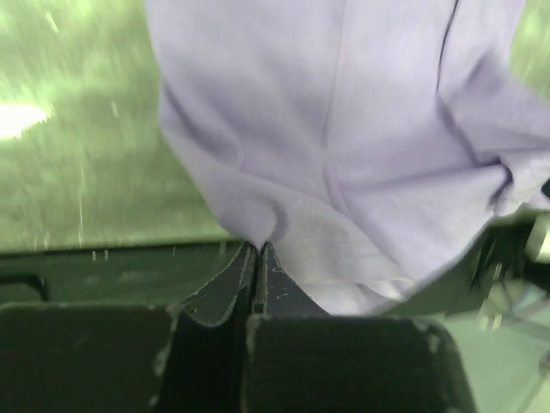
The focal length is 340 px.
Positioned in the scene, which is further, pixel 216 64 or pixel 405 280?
pixel 405 280

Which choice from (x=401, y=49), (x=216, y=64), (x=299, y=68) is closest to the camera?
(x=216, y=64)

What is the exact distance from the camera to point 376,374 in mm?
30

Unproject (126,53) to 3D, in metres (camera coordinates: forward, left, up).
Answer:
(0.166, 0.073, 0.077)

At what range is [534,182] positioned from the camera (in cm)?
22.2

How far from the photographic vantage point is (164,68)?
0.168 meters

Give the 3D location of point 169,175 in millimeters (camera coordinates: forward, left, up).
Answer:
(201, 62, 20)

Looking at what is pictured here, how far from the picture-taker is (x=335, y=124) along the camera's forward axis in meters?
0.230

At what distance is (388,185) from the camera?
0.242 m

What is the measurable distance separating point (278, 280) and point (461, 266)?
34.2 centimetres

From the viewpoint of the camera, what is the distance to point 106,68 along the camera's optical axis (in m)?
0.166

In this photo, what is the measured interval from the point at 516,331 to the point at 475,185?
43.1 cm

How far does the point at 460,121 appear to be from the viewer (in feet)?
0.809

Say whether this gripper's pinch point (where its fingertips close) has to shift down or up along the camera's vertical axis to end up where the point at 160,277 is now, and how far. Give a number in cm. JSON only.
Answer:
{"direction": "down", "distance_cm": 2.9}

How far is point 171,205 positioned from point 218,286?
12.9 centimetres

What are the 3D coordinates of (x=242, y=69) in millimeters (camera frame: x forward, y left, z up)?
(188, 17, 78)

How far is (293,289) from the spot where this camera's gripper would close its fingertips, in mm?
59

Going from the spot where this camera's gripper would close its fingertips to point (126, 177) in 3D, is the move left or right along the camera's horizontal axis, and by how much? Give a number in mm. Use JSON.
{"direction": "left", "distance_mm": 78}

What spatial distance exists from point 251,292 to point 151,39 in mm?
140

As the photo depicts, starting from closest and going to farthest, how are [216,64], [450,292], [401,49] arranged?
[216,64] < [401,49] < [450,292]

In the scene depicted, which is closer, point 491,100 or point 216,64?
point 216,64

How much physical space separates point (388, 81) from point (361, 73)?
0.079 ft

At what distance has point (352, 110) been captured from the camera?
0.231 metres

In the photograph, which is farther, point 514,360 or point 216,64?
point 514,360

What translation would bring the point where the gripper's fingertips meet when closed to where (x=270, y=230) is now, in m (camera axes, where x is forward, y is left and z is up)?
(0.045, -0.004, 0.005)

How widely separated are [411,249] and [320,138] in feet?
0.328

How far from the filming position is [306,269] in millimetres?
209
